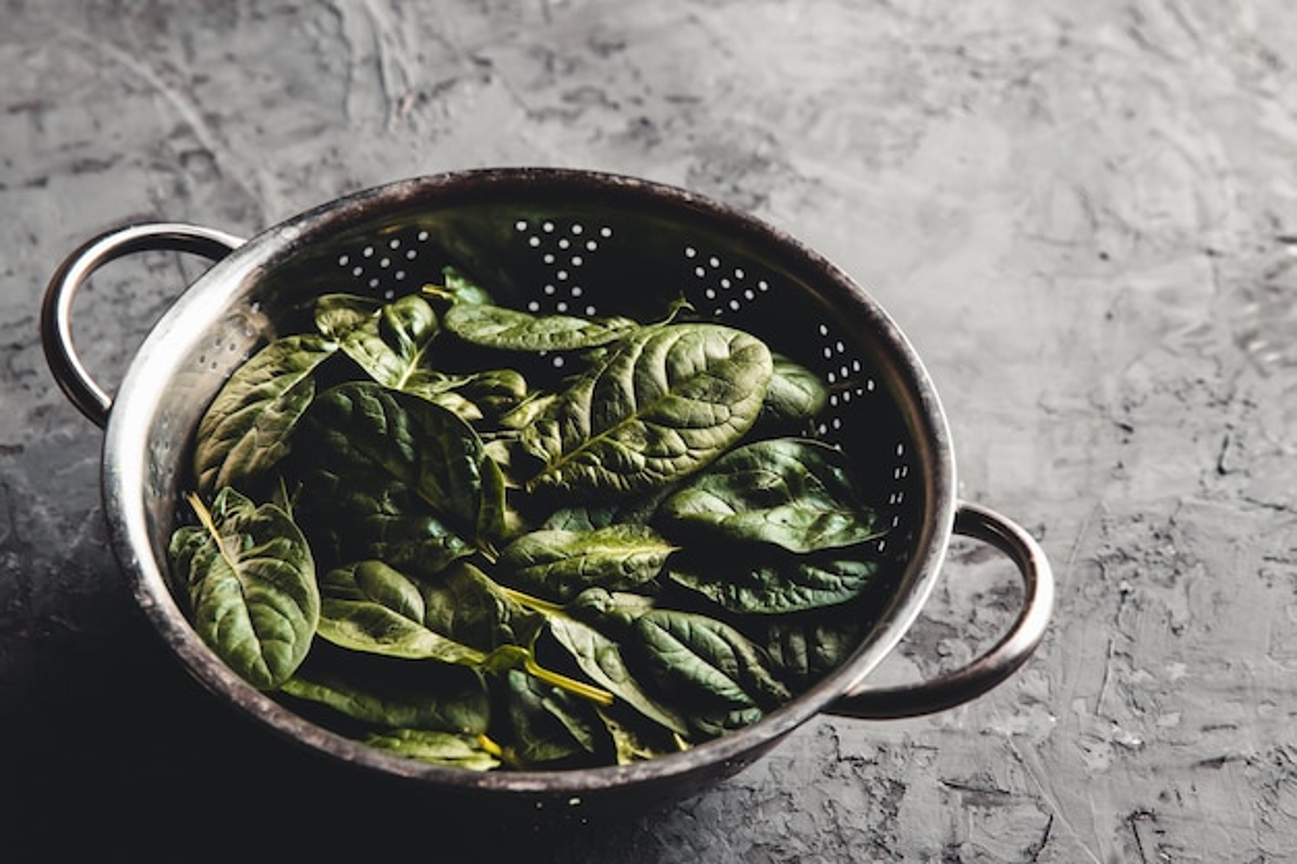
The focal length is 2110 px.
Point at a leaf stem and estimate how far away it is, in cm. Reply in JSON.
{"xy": [568, 682], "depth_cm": 62.2}
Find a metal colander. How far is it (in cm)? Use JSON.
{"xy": [539, 276], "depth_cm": 72.6}
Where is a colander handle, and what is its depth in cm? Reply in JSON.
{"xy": [993, 657], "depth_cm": 59.3}
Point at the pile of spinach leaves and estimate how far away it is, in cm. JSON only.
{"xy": [525, 529], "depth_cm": 66.3}
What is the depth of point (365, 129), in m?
0.856
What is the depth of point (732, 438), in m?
0.668
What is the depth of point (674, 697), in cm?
63.1
